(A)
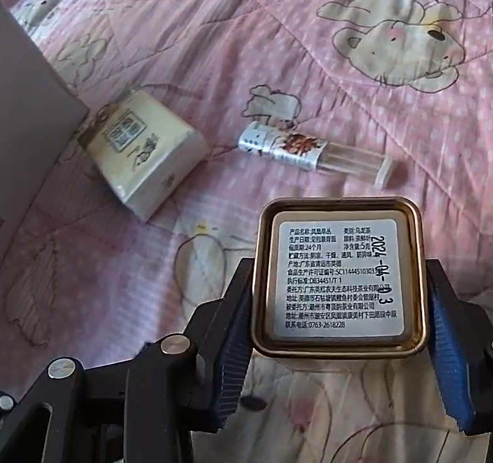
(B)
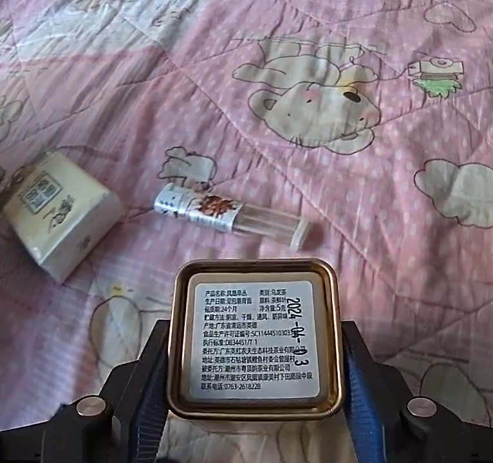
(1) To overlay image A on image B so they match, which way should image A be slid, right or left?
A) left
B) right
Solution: A) left
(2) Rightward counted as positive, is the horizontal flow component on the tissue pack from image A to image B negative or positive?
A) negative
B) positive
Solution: A) negative
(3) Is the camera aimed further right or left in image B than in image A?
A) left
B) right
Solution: B) right
